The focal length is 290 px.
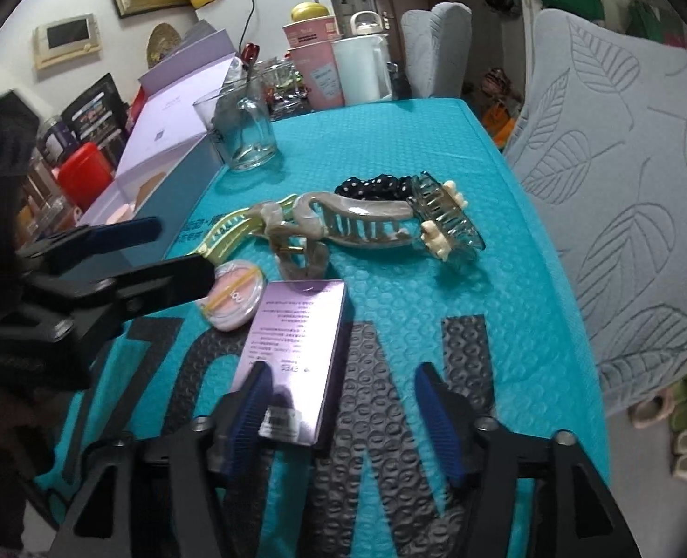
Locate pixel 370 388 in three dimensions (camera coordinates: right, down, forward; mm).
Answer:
(13, 52, 130)

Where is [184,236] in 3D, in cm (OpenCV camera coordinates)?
(-16.1, -4.4, 25.9)

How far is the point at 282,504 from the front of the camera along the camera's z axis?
0.10 m

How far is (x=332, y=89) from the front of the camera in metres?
0.38

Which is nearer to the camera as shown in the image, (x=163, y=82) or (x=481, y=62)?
(x=163, y=82)

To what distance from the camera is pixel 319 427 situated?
10.9 centimetres

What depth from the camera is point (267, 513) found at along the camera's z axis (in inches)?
3.76

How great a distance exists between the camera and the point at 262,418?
9.3 cm

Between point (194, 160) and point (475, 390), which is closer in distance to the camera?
point (475, 390)

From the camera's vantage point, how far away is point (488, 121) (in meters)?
1.52

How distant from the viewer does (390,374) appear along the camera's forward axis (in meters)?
0.13

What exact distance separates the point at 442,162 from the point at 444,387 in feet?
0.70

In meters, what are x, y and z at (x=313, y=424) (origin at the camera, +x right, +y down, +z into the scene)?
(-0.013, 0.061, 0.109)

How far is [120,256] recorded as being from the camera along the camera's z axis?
7.59 inches

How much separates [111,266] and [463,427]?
28.5cm

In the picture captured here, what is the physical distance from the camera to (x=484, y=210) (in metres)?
0.19

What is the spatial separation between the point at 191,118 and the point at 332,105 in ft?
0.72

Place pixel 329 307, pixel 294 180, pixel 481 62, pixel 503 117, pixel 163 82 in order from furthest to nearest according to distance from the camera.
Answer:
1. pixel 481 62
2. pixel 503 117
3. pixel 163 82
4. pixel 294 180
5. pixel 329 307

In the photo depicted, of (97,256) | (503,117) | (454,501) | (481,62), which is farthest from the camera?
(481,62)

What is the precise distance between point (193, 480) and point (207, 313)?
13.7 cm

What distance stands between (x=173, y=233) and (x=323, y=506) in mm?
275

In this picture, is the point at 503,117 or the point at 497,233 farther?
the point at 503,117

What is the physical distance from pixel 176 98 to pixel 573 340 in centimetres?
59.2
